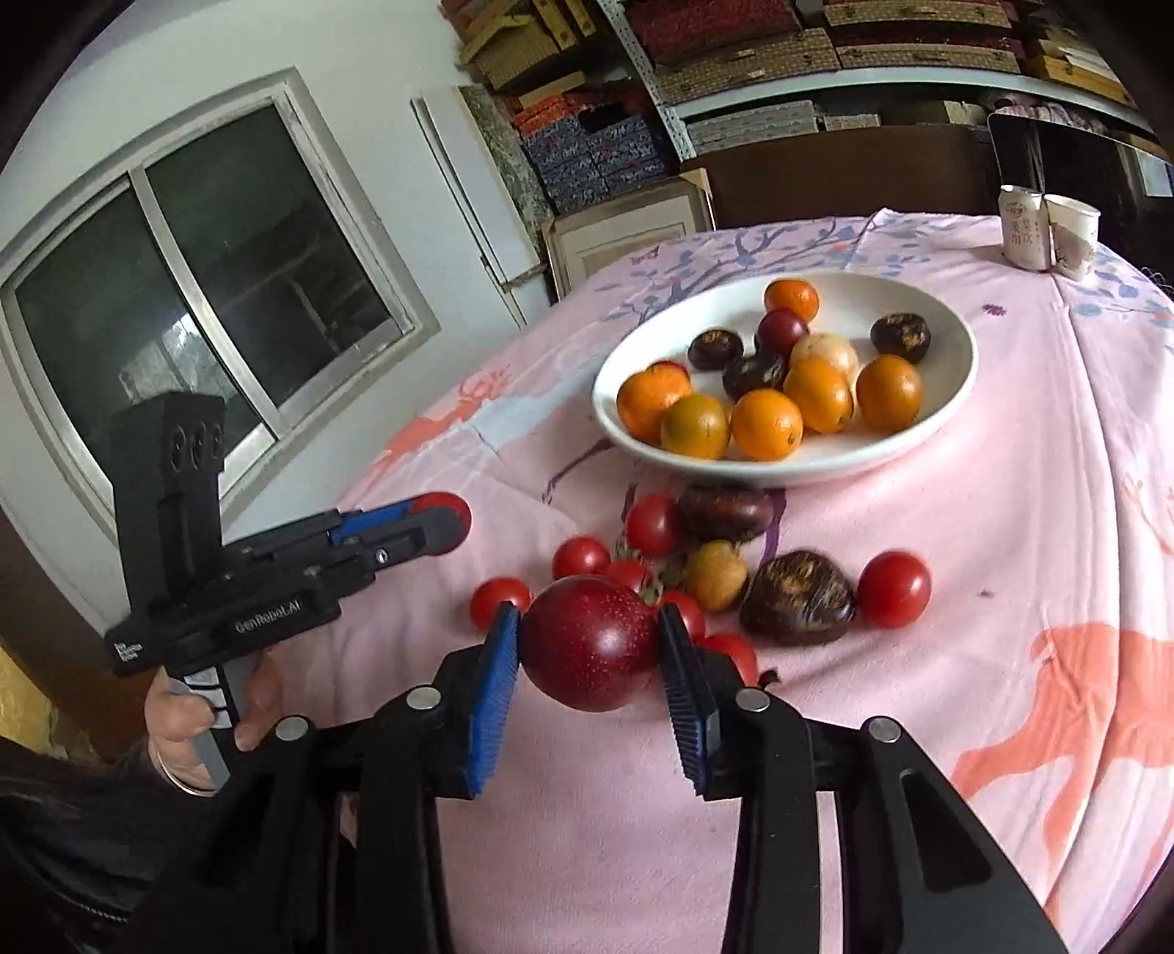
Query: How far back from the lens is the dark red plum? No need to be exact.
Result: The depth is 0.11 meters.
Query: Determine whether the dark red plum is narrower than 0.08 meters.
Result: Yes.
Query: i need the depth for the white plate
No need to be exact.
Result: 0.20 meters or so.
